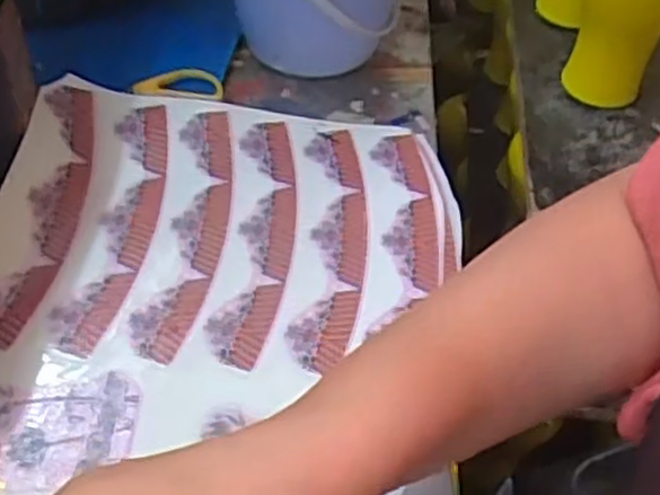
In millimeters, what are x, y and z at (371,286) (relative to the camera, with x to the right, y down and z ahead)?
(25, 23, 490)

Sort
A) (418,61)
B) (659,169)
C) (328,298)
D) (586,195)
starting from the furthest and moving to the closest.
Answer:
(418,61), (328,298), (586,195), (659,169)

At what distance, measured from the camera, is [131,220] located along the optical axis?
516 mm

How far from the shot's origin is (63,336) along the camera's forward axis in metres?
0.449

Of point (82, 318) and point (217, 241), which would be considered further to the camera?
point (217, 241)

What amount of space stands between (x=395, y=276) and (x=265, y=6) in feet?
0.745

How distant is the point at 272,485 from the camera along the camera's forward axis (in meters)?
0.252

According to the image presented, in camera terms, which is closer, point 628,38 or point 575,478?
point 575,478

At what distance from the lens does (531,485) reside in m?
0.459

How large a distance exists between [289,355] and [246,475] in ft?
0.642

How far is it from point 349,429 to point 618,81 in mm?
578

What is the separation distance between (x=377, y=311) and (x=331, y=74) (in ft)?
0.796

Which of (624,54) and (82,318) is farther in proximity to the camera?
(624,54)

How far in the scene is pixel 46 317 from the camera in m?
0.457

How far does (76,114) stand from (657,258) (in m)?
0.385

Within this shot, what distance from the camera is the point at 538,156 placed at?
2.334 feet

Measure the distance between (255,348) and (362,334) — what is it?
6.2 cm

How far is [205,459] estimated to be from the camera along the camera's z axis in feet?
0.860

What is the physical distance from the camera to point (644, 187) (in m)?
0.365

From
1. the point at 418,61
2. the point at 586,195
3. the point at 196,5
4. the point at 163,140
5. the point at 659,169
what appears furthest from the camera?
the point at 196,5

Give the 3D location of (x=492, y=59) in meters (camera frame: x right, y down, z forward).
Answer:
(0.239, -0.278, 1.220)

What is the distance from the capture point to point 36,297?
0.467 meters

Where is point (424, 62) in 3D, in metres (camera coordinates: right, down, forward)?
(0.076, -0.149, 0.664)
